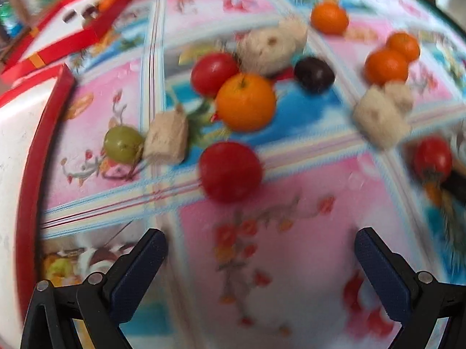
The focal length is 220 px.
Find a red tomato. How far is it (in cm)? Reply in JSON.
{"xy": [230, 168], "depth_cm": 10.1}
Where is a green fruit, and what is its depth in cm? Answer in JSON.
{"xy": [123, 140], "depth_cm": 11.4}
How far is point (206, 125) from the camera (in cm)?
14.1
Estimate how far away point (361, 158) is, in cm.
13.1
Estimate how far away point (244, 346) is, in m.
0.089
